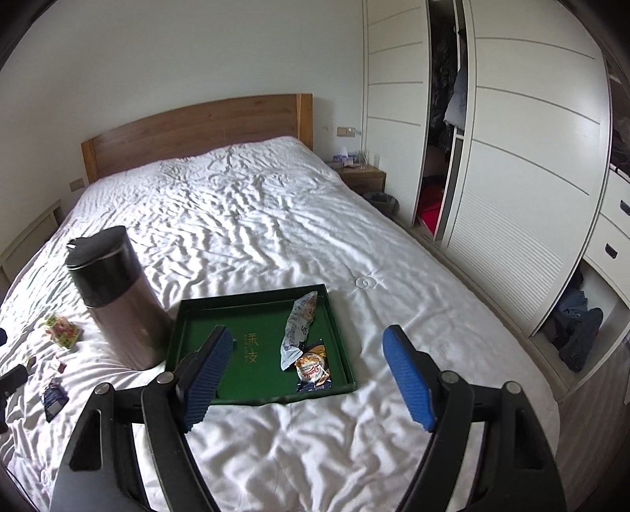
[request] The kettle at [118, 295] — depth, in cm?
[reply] 28.6 cm
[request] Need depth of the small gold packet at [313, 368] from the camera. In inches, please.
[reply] 13.5 in
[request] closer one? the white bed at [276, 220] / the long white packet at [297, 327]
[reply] the long white packet
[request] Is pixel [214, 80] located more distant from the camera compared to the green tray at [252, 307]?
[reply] yes
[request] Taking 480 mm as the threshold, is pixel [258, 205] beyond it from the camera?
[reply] yes
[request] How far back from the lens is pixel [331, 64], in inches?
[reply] 56.5 in
